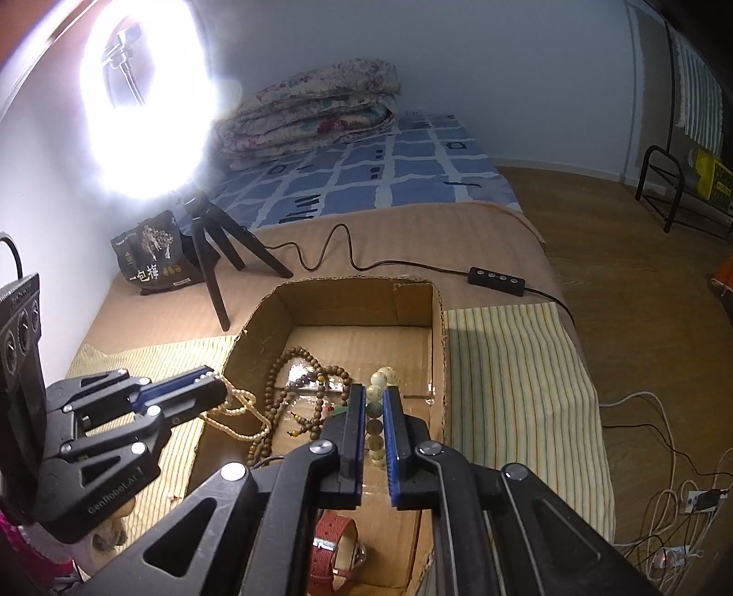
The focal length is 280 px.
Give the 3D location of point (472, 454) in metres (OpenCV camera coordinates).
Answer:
(0.082, 0.107, 0.194)

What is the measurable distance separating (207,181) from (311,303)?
3.313 feet

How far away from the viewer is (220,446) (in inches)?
7.64

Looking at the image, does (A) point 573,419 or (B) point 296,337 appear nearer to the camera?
(A) point 573,419

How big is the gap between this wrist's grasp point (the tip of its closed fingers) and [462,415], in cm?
12.4

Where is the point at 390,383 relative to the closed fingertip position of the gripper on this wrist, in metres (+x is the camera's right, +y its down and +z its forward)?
(0.009, -0.006, 0.003)

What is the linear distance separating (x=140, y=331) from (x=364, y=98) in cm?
93.0

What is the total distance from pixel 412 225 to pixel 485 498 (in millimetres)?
404

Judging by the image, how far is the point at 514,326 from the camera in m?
0.260

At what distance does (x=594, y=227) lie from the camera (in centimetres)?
85.4

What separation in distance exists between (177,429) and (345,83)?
100.6cm

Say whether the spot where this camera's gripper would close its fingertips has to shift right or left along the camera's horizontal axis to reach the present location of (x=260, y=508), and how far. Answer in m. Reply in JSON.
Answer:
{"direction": "left", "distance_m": 0.032}

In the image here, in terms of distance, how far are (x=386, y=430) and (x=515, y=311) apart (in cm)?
23.4

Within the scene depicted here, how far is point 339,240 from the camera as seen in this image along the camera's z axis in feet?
1.386

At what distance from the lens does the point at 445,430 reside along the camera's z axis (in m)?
0.157

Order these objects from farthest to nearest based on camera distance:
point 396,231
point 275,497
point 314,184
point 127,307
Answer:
point 314,184, point 127,307, point 396,231, point 275,497

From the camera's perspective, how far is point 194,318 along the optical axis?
38.2cm

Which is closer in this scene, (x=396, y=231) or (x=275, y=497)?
(x=275, y=497)

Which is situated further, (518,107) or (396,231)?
(518,107)

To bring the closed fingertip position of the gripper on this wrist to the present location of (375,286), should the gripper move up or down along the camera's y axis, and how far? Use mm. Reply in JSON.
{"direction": "up", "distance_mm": 66}

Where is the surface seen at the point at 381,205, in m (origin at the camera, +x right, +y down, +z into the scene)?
(0.024, -0.210, 0.493)

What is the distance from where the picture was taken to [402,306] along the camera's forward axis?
0.869 ft

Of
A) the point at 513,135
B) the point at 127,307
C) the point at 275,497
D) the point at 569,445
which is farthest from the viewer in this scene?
the point at 513,135

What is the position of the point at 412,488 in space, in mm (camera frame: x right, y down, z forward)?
(12, 47, 68)

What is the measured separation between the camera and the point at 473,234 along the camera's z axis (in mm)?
379

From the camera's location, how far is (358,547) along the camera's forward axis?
6.09 inches

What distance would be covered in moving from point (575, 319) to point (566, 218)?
1.854 ft
